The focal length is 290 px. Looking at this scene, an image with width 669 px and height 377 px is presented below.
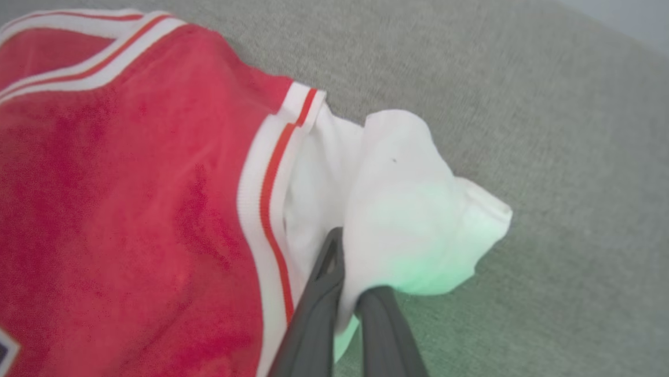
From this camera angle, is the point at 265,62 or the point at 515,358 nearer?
the point at 515,358

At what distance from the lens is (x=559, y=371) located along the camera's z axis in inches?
5.45

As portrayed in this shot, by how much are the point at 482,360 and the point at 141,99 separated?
0.227 m

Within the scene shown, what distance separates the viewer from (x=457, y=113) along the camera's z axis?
0.556 ft

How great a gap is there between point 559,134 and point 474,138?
0.055m

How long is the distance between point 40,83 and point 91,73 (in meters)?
0.026

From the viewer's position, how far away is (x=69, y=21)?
6.82 inches

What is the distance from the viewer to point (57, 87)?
0.160m

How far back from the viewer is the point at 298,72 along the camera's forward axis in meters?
0.173

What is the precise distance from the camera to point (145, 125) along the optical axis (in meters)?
0.160

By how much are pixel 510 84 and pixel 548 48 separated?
4.3cm

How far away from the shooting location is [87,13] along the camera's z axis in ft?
0.589

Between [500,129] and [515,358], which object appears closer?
[515,358]

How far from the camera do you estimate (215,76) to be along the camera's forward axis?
15.7 centimetres

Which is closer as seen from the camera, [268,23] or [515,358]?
[515,358]

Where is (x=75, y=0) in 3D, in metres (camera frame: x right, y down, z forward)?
(-0.177, -0.128, 0.190)

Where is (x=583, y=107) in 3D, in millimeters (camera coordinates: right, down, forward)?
(158, -52, 175)

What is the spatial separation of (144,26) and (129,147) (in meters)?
0.077

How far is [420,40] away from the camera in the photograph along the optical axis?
7.25 inches

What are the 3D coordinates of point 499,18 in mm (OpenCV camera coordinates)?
(113, -116, 191)

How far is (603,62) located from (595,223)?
0.113 m
